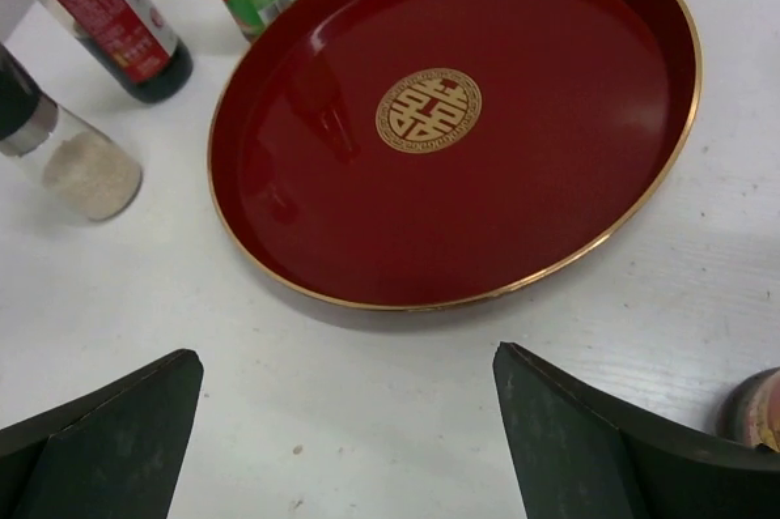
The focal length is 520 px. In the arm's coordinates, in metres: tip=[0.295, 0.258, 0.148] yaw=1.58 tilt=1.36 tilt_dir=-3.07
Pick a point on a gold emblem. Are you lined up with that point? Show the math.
Gold emblem: pixel (429, 110)
Going straight down, the gripper lands at: (435, 440)
Gap right in the picture ~ 0.016 m
Gap up in the picture ~ 0.209 m
Picture right, in the arm's axes = (cos(yaw), sin(yaw)) = (cos(1.58), sin(1.58)) = (-0.009, 1.000)
Picture up, in the arm's axes = (-sin(yaw), cos(yaw)) = (-1.000, -0.009)
Move = gap right * picture right + gap up * picture up = 0.016 * (-0.009, 1.000) + 0.209 * (-1.000, -0.009) = (-0.209, 0.014) m
Target = tip + move = (0.295, 0.258) + (-0.209, 0.014) = (0.086, 0.272) m
Distance to move = sqrt((-0.209)**2 + 0.014**2) = 0.209 m
Lined up (within 0.02 m)? 0.209 >= 0.02, so no
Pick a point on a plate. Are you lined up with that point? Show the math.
Plate: pixel (429, 136)
Going straight down, the gripper lands at: (435, 440)
Gap right in the picture ~ 0.014 m
Gap up in the picture ~ 0.187 m
Picture right, in the arm's axes = (cos(yaw), sin(yaw)) = (cos(1.58), sin(1.58)) = (-0.009, 1.000)
Picture up, in the arm's axes = (-sin(yaw), cos(yaw)) = (-1.000, -0.009)
Move = gap right * picture right + gap up * picture up = 0.014 * (-0.009, 1.000) + 0.187 * (-1.000, -0.009) = (-0.187, 0.012) m
Target = tip + move = (0.295, 0.258) + (-0.187, 0.012) = (0.108, 0.270) m
Distance to move = sqrt((-0.187)**2 + 0.012**2) = 0.187 m
Lined up (within 0.02 m)? 0.187 >= 0.02, so no
